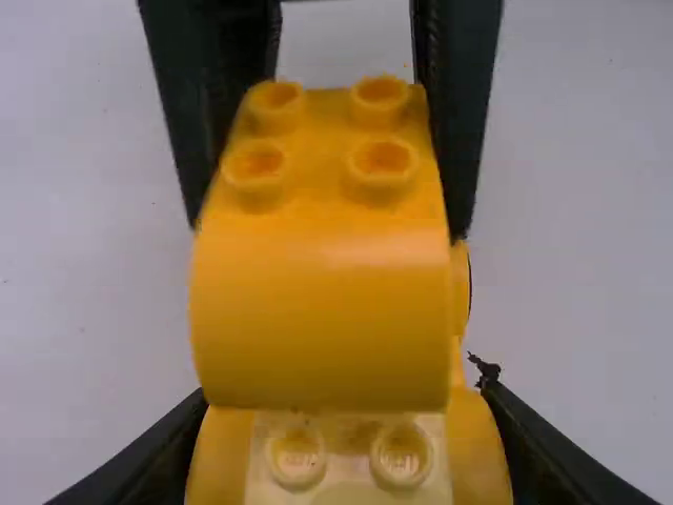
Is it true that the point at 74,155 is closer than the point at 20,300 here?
No

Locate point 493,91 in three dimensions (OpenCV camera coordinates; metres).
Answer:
(0.069, -0.077, 0.190)

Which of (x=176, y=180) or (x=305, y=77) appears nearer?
(x=176, y=180)

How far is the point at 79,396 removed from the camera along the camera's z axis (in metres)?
0.111

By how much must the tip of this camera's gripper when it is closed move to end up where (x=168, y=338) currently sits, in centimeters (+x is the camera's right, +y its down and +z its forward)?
(-5.3, -1.0, 2.6)

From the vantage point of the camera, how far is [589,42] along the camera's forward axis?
0.213 m

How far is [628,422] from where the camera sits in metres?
0.104

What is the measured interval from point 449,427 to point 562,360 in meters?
0.062

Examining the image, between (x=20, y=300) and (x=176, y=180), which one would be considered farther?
(x=176, y=180)

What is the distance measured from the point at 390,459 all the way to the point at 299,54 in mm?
205

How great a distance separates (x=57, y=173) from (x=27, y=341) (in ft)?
0.249

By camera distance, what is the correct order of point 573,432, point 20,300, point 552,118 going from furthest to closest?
point 552,118 > point 20,300 > point 573,432

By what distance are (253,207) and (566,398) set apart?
100 mm

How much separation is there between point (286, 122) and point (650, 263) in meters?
0.131

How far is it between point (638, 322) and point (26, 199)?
21.6 centimetres

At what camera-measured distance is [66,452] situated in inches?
4.06

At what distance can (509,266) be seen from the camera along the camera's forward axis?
133 mm

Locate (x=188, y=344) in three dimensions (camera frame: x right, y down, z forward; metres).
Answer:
(-0.046, 0.026, 0.120)

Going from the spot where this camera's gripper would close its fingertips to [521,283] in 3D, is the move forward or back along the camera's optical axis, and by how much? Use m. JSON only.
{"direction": "forward", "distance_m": 0.034}

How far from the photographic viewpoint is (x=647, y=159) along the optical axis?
16.1 cm

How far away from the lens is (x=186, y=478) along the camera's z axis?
0.073 m

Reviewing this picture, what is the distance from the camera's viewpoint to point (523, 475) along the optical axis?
7.0 cm

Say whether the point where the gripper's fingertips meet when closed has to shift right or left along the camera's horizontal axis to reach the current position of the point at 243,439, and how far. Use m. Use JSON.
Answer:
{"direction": "left", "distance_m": 0.017}

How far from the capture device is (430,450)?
0.064m

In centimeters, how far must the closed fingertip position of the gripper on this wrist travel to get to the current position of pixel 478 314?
5.2

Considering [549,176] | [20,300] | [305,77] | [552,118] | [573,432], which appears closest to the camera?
[573,432]

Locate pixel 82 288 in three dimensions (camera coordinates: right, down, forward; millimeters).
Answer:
(-85, 10, 132)
